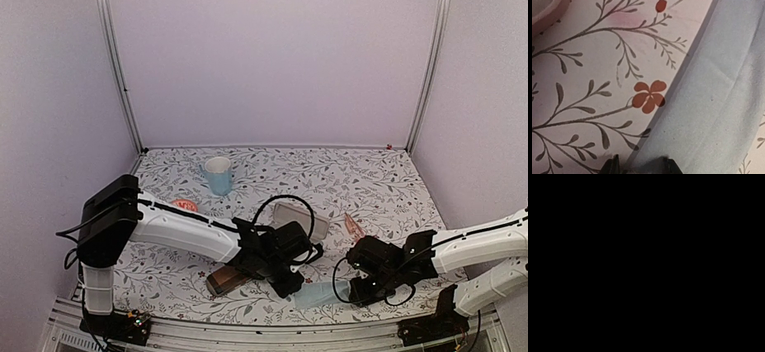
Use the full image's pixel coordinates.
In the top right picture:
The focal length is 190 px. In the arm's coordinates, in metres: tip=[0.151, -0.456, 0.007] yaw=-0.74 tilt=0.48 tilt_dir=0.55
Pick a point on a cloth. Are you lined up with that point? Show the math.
Cloth: pixel (726, 79)
Going straight down, the gripper lands at: (639, 164)
Gap right in the picture ≈ 0.050 m
Gap up in the picture ≈ 0.046 m
Picture right, in the arm's axes = (cos(yaw), sin(yaw)) = (cos(-0.74), sin(-0.74)) = (0.738, -0.674)
Picture up, in the arm's axes = (-sin(yaw), cos(yaw)) = (0.674, 0.738)
Move = gap right × picture right + gap up × picture up = 0.050 × (0.738, -0.674) + 0.046 × (0.674, 0.738) = (0.068, 0.000) m
Target = tip + move = (0.151, -0.456) + (0.068, 0.000) = (0.219, -0.456) m
Distance to move = √(0.068² + 0.000²) = 0.068 m
Lined up (within 0.02 m)? 0.068 ≥ 0.02, so no
